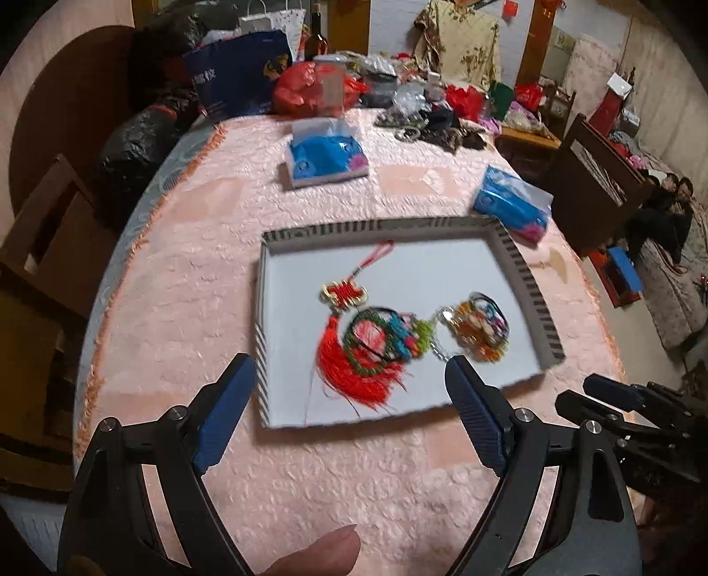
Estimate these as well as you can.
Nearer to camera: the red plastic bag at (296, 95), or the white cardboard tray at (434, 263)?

The white cardboard tray

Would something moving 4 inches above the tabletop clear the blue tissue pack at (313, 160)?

Yes

